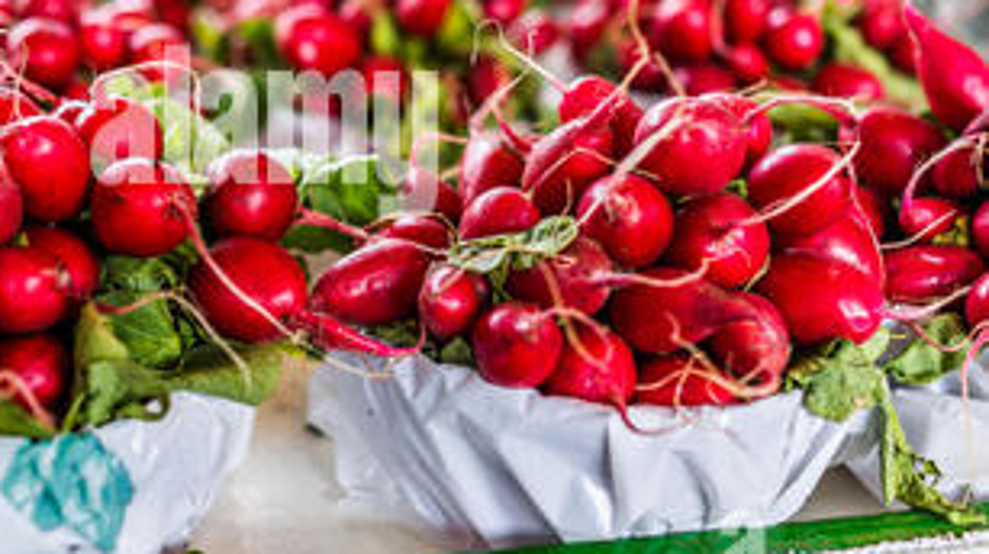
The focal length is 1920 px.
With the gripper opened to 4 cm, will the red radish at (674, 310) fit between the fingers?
Yes
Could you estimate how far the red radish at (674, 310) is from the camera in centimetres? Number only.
61.8
